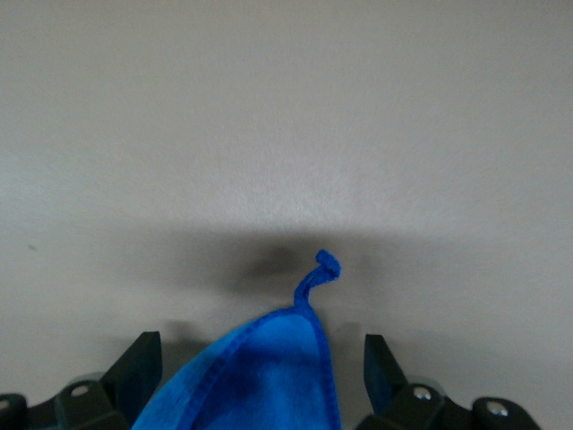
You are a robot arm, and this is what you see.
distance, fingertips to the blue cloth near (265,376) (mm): 15
